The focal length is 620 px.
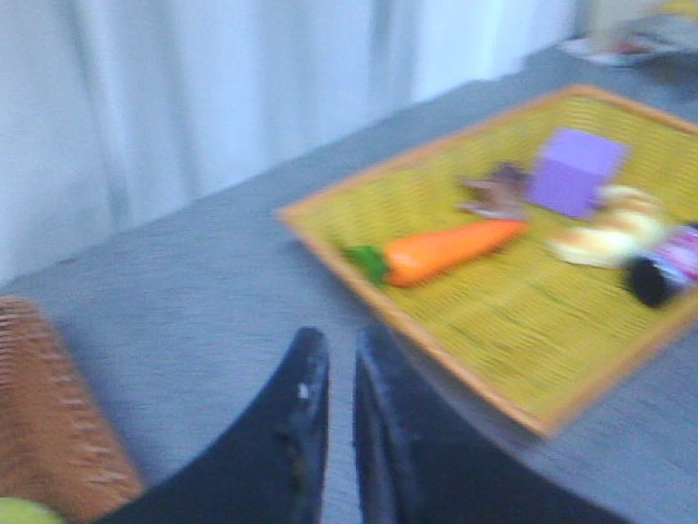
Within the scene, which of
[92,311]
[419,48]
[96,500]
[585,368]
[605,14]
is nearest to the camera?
[96,500]

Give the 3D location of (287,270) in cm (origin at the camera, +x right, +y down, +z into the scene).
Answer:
(-5.6, 0.8, 56.0)

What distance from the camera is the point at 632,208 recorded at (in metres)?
0.564

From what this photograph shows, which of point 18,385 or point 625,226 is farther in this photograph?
point 625,226

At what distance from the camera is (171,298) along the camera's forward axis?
53.5 cm

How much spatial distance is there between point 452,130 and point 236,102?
0.276 meters

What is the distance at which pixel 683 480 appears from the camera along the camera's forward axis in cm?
42.1

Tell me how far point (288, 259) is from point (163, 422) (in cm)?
18.7

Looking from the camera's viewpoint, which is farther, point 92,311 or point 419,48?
point 419,48

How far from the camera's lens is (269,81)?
62.2 centimetres

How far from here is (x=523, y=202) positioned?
0.626 m

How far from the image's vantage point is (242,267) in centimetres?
56.5

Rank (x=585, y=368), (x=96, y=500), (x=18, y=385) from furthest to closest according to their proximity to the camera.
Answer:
(x=585, y=368), (x=18, y=385), (x=96, y=500)

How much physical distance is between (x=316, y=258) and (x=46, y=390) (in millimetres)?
255

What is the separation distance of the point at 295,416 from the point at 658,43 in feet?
3.295

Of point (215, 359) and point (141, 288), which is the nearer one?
point (215, 359)

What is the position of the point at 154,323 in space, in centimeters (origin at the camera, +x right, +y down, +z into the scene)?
(-16.0, 5.1, 51.4)

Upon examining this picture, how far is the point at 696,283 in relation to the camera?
49.2cm

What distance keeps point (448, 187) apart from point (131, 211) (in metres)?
0.309

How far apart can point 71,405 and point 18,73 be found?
0.247m

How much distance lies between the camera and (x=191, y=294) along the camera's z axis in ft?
1.768

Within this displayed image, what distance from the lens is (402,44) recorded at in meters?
0.726

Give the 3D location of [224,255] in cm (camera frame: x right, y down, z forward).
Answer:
(-11.6, -0.6, 57.7)
